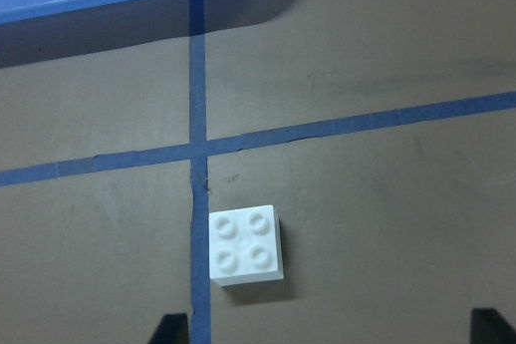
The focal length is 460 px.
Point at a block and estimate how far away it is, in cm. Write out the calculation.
Pixel: (245, 255)
Edge pixels: (240, 210), (247, 282)
Size in pixels = √((247 - 240)² + (282 - 210)²) = 72 px
True size ≈ 3.4 cm
Distance = focal length · true size / size in pixels = 460 · 3.4 / 72 = 21.7 cm
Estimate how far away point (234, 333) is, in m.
0.219
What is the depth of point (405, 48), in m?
0.271
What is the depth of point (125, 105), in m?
0.283
